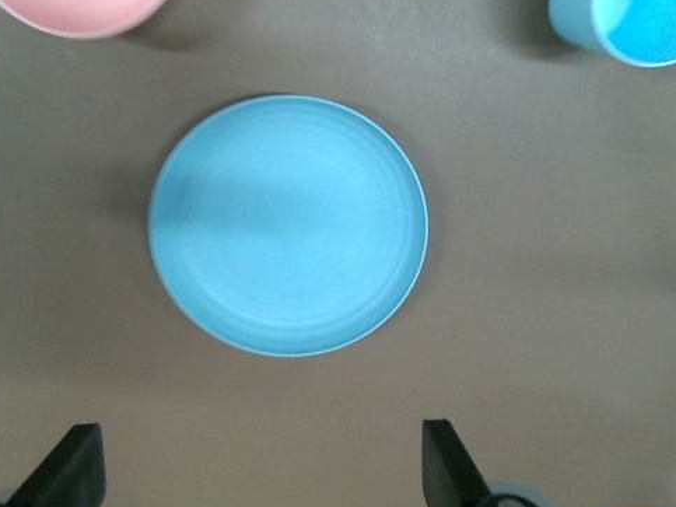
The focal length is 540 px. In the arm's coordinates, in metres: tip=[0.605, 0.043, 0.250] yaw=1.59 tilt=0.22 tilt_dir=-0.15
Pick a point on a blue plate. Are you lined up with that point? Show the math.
Blue plate: at (287, 226)
Going straight down, the gripper lands at: (294, 199)
Offset right in the image ≈ -0.006 m
Offset up in the image ≈ -0.021 m
Image right, in the arm's axes = (cos(yaw), sin(yaw)) = (cos(1.59), sin(1.59)) = (-0.019, 1.000)
Image up, in the arm's axes = (-sin(yaw), cos(yaw)) = (-1.000, -0.019)
Move = offset right × image right + offset up × image up = -0.006 × (-0.019, 1.000) + (-0.021) × (-1.000, -0.019) = (0.021, -0.006) m
New position = tip + move = (0.605, 0.043) + (0.021, -0.006) = (0.626, 0.037) m
Length of the move = √(0.021² + (-0.006)²) = 0.022 m
Lined up (within 0.02 m)? 0.022 ≥ 0.02, so no
